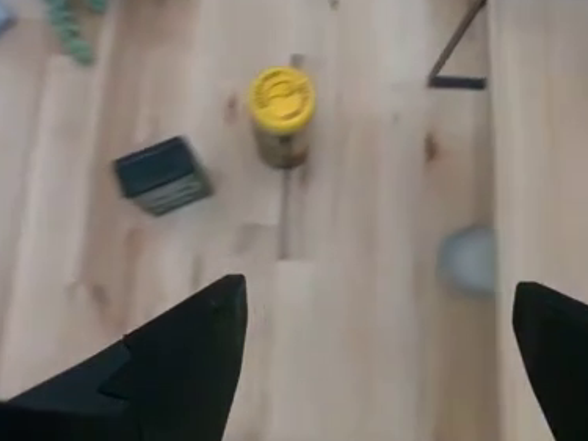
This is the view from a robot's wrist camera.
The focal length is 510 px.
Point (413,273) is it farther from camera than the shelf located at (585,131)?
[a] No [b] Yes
[b] Yes
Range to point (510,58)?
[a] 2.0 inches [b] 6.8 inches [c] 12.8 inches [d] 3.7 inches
[c] 12.8 inches
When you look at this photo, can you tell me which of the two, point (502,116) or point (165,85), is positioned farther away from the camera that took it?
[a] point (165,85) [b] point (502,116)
[a] point (165,85)
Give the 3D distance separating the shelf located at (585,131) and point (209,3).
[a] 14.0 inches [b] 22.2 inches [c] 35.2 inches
[a] 14.0 inches
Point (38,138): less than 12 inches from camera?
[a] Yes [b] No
[b] No
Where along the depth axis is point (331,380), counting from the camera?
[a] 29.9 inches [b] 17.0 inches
[b] 17.0 inches
